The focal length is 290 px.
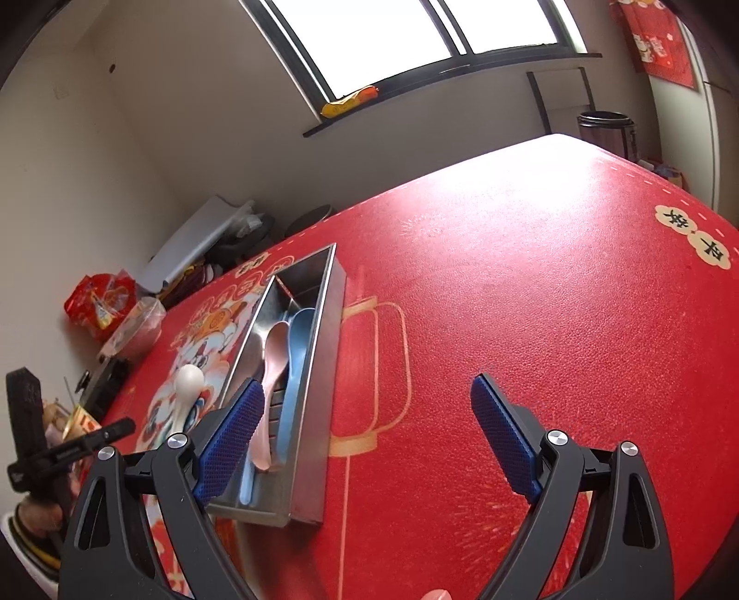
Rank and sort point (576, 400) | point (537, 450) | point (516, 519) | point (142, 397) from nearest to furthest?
point (537, 450)
point (516, 519)
point (576, 400)
point (142, 397)

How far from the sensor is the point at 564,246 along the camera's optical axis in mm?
202

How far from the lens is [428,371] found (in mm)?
187

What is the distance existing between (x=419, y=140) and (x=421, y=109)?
13.9 centimetres

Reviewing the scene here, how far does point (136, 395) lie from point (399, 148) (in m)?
1.219

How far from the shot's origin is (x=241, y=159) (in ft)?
3.596

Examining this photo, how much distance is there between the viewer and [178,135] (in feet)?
3.226

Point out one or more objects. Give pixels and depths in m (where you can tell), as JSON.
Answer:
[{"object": "tray", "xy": [324, 369], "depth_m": 0.206}, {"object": "pink spoon", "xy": [276, 351], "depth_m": 0.263}, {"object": "bin", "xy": [605, 129]}, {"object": "cream spoon", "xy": [187, 393], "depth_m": 0.285}, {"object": "blue spoon", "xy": [300, 333], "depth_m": 0.258}]

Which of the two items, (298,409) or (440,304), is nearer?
(298,409)

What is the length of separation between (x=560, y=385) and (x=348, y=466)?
13.7 cm

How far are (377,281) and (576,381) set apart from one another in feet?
0.708

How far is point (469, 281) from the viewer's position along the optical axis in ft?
0.761

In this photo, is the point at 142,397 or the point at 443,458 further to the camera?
the point at 142,397

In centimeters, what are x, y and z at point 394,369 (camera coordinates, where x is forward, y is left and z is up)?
(20.2, -2.2, -4.5)

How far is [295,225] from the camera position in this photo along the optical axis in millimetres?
1186

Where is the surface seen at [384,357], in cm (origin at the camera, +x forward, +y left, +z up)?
(21.6, -1.5, -3.8)

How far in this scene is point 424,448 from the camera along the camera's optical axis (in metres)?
0.147

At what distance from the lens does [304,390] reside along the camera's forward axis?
0.167 meters
